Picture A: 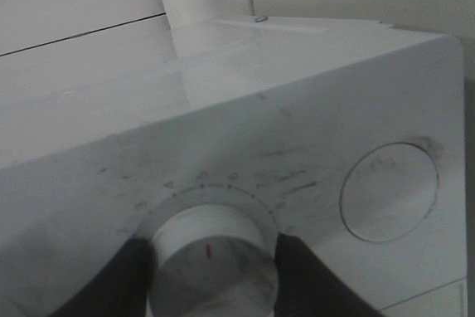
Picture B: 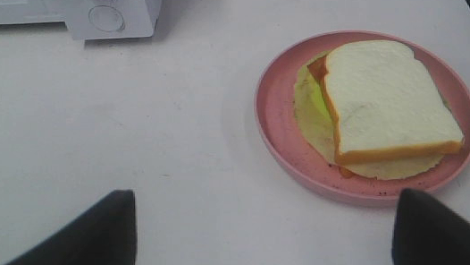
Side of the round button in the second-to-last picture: right.
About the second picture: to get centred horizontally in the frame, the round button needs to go right.
